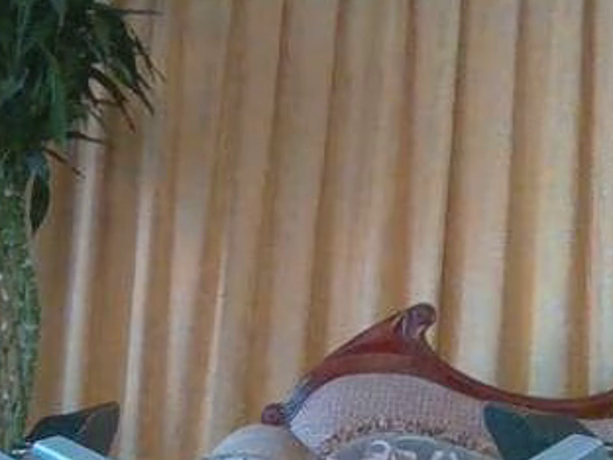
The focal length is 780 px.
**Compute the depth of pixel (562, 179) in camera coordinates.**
2209 millimetres.

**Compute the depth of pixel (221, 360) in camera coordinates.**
2312 millimetres.

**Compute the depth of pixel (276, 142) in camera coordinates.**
2311 millimetres.

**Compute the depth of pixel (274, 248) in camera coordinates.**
2298 millimetres.

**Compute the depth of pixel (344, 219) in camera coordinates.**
2279 millimetres.

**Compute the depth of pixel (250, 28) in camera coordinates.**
2336 millimetres.

